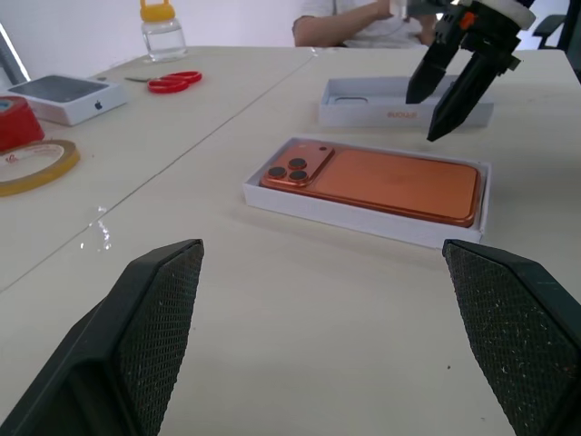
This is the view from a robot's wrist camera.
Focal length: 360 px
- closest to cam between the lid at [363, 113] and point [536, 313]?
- Looks like point [536, 313].
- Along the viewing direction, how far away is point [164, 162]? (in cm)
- Point [164, 162] sits about 35.8cm away.
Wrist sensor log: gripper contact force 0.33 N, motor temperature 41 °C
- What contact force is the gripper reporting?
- 0.33 N
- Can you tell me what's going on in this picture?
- An orange phone sits in an open white box on a pale table, with black gripper jaws in front, another robot gripper at the upper right, and scissors, tape and a bottle further back.
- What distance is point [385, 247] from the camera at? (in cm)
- 23.3cm or so.
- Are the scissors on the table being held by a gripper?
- No, the scissors are lying on the table with nothing holding them.
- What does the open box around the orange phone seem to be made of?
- White cardboard
